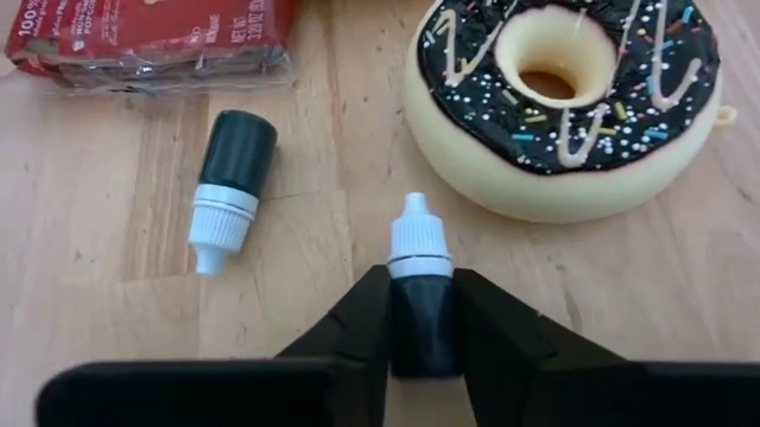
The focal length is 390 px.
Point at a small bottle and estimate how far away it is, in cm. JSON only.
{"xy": [420, 311], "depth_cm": 9.0}
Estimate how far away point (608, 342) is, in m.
0.10
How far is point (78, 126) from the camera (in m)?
0.13
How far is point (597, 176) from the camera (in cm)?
8.8
